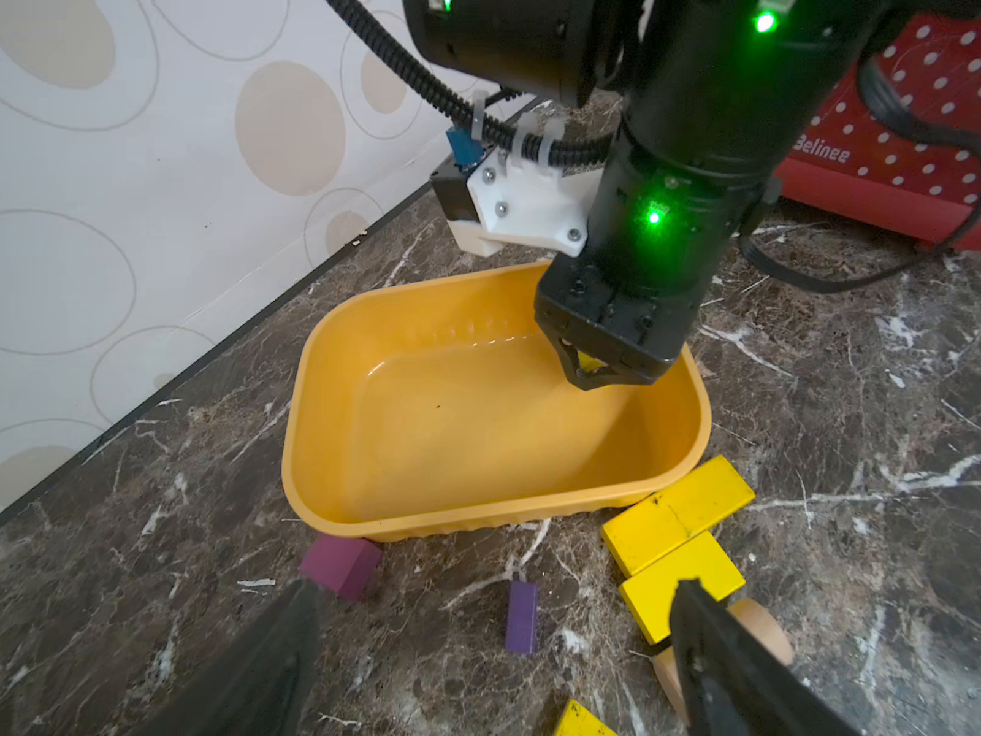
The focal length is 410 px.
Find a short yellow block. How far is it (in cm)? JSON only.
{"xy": [693, 504], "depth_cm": 24.9}
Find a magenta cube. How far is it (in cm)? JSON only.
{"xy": [341, 560], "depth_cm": 23.9}
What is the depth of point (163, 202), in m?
0.336
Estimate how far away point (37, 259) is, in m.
0.295
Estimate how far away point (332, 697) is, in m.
0.230
